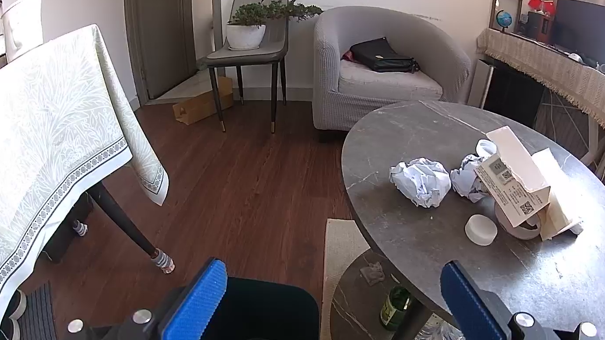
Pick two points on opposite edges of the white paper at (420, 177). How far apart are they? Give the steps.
Physical size ≈ 4.9 cm
Endpoints: (402, 162), (443, 197)
Size in pixels = √((443 - 402)² + (197 - 162)²) = 54 px
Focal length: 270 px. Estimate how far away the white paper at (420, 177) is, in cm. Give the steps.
Depth = focal length · physical size / size in pixels = 270 · 4.9 / 54 = 24.5 cm
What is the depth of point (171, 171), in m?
1.123
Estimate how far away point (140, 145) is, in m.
0.460
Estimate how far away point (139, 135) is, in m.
0.455
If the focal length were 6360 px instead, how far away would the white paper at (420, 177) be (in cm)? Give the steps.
Depth = focal length · physical size / size in pixels = 6360 · 4.9 / 54 = 577.1 cm
